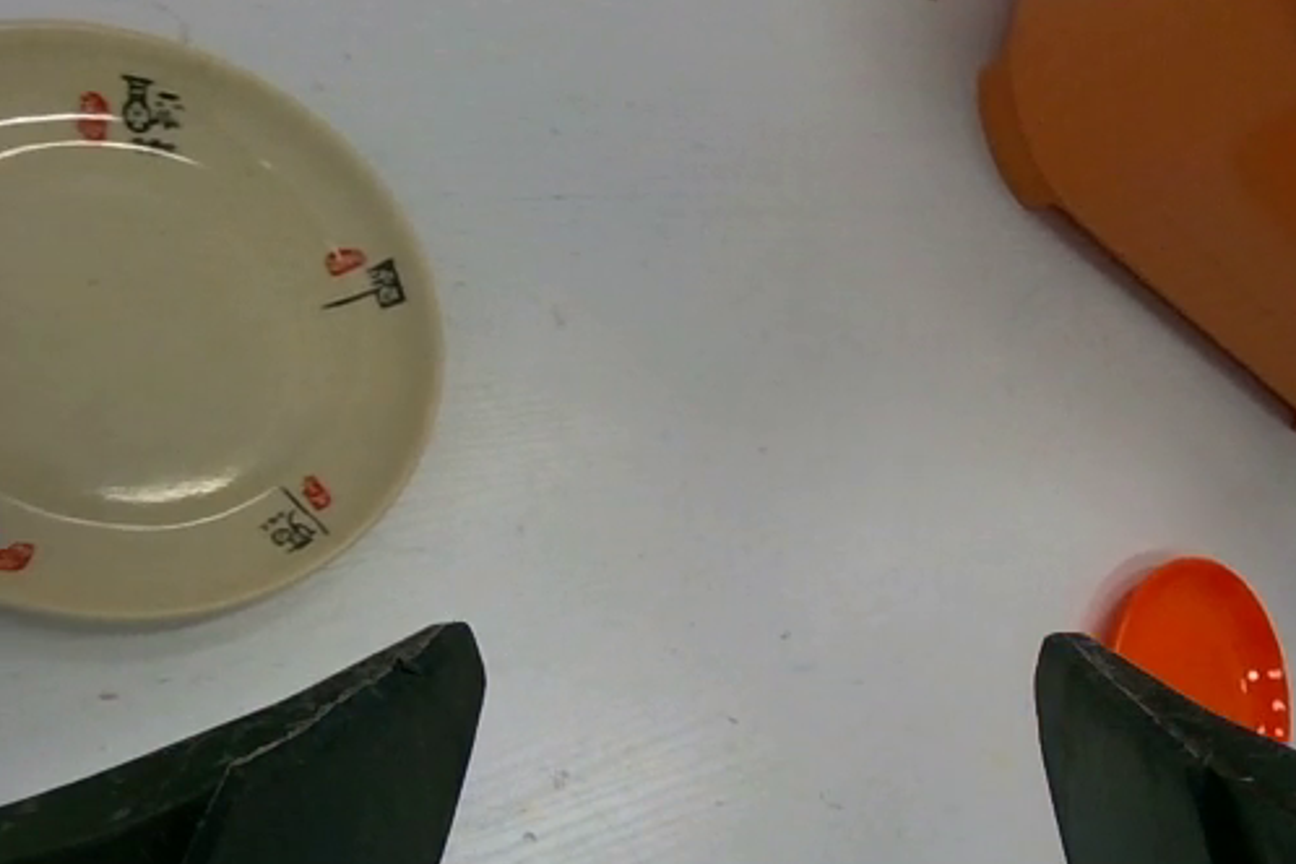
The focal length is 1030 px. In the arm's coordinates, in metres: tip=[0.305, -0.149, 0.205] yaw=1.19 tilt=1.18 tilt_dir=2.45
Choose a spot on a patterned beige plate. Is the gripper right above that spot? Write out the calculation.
Patterned beige plate: at (212, 313)
Where the gripper would land: (397, 689)
Error right in the image ≈ -0.059 m
Error up in the image ≈ 0.099 m
Image right, in the arm's axes = (cos(yaw), sin(yaw)) = (cos(1.19), sin(1.19)) = (0.372, 0.928)
Image up, in the arm's axes = (-sin(yaw), cos(yaw)) = (-0.928, 0.372)
Move = error right × image right + error up × image up = -0.059 × (0.372, 0.928) + 0.099 × (-0.928, 0.372) = (-0.114, -0.018) m
New position = tip + move = (0.305, -0.149) + (-0.114, -0.018) = (0.191, -0.167) m
Distance to move = √((-0.114)² + (-0.018)²) = 0.115 m
Lined up (within 0.02 m)? 0.115 ≥ 0.02, so no
